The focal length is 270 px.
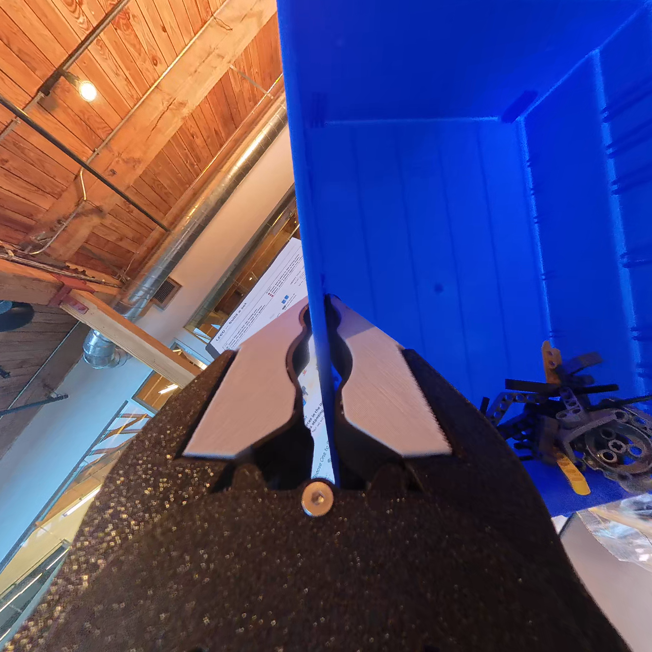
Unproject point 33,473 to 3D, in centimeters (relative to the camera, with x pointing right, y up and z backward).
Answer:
(-366.6, -184.9, -342.8)

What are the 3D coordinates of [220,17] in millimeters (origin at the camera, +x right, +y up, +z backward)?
(-980, 2878, -2552)

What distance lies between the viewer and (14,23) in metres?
1.574

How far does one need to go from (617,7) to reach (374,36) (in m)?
0.133

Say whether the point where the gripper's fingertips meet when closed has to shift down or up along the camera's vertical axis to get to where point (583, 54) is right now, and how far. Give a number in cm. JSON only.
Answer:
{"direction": "up", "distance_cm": 15.6}

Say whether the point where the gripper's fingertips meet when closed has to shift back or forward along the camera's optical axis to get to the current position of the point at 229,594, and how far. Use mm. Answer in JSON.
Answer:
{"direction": "back", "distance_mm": 112}

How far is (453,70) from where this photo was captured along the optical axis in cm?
17.3

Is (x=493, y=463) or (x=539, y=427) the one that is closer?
(x=493, y=463)

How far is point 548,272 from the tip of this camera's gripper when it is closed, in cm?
18.8

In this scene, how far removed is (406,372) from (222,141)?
463.3 centimetres

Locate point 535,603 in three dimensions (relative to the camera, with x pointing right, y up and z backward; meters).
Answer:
(0.031, -0.041, -0.040)

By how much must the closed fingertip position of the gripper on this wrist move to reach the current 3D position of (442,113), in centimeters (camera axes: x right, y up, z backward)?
(8.7, 14.3, -5.0)

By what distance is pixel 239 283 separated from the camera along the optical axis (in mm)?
4856

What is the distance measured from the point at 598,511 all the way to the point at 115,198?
3.437 m

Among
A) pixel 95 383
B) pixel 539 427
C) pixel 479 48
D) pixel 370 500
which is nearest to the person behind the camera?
pixel 370 500

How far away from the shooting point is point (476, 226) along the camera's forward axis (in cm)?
21.3

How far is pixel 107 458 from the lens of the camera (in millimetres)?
3682

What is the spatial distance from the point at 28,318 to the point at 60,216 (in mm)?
923

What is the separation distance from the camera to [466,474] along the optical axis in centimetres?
6.0

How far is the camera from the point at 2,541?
3.363 metres

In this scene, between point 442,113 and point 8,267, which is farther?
point 8,267

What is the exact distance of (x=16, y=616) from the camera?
346.1 centimetres

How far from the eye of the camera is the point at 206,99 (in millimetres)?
3039

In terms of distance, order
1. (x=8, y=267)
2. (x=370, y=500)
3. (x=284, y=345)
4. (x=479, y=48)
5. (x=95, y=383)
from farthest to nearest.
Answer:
(x=95, y=383), (x=8, y=267), (x=479, y=48), (x=284, y=345), (x=370, y=500)

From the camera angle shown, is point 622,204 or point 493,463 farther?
point 622,204

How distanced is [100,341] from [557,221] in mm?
3506

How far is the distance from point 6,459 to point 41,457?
0.408 m
